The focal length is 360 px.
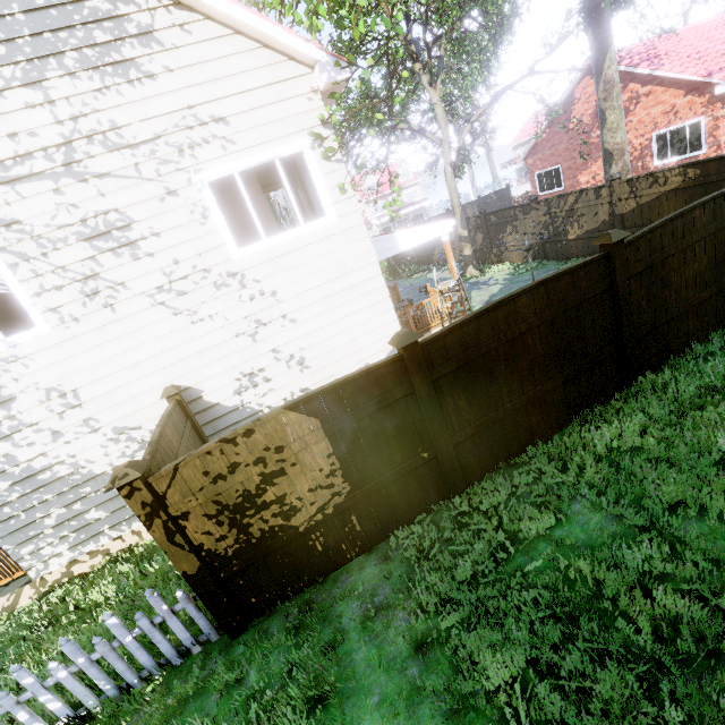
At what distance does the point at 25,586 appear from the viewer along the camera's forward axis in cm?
637

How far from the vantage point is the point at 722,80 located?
13.7 metres

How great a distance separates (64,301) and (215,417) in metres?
2.97

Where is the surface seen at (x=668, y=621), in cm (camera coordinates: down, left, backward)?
(218, -259, -306)

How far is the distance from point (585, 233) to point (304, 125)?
1058cm

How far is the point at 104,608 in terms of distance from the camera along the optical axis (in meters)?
5.54

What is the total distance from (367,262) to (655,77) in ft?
60.1

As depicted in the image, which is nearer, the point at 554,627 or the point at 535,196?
the point at 554,627

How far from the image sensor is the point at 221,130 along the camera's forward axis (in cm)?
583

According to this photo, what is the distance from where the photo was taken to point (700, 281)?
5.91 m

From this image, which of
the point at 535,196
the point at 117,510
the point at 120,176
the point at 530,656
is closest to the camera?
the point at 530,656

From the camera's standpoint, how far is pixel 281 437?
13.4 ft

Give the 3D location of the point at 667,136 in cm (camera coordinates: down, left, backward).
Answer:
(-1005, -1358, -1612)

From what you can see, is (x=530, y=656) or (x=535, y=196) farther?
(x=535, y=196)

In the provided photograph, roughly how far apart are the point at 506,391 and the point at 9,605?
9150 millimetres

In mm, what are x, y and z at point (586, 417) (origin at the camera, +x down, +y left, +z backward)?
(843, -3433, -5562)

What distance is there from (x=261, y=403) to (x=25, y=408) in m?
3.62

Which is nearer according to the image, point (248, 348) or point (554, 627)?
point (554, 627)

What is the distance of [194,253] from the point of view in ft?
20.0

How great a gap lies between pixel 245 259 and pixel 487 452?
5.08 metres

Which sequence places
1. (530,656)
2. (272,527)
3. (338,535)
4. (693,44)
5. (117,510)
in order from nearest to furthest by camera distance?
1. (530,656)
2. (272,527)
3. (338,535)
4. (117,510)
5. (693,44)

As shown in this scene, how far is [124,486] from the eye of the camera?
11.8 feet

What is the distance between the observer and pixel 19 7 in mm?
4773
